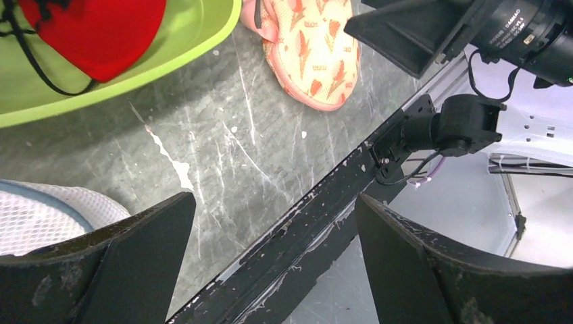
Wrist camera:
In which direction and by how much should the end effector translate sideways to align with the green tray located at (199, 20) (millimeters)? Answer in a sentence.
The left-right offset of the green tray located at (199, 20) with respect to the end effector is 93 mm to the left.

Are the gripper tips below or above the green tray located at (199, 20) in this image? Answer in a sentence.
The gripper tips appear below the green tray located at (199, 20) in the image.

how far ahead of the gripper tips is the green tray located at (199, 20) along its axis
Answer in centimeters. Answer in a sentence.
Depth-wise, along the approach, the green tray located at (199, 20) lies in front of the fingers by 24.8 cm.

